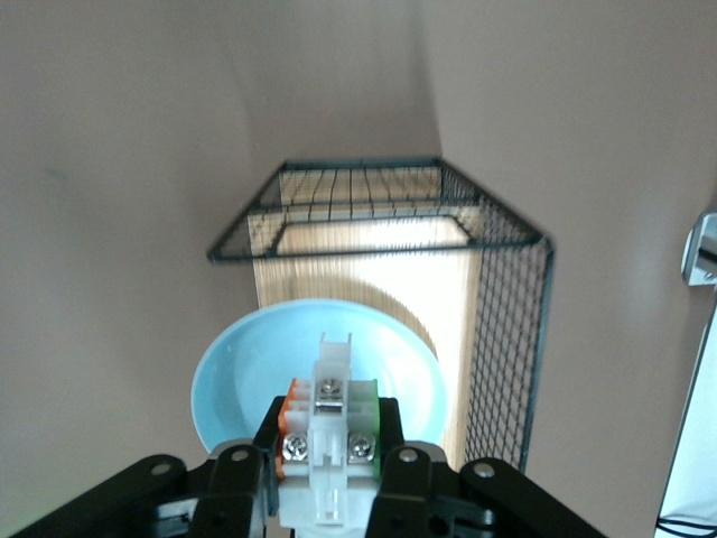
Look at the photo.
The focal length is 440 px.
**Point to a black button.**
black button not visible

